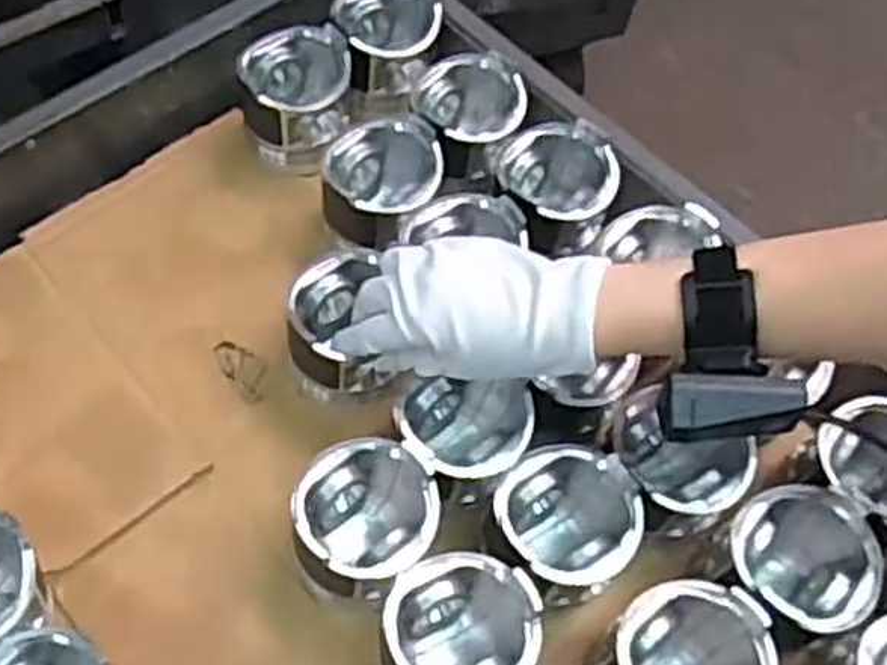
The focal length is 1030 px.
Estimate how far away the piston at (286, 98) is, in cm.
78.5
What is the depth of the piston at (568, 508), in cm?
60.0
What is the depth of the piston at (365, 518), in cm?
60.4
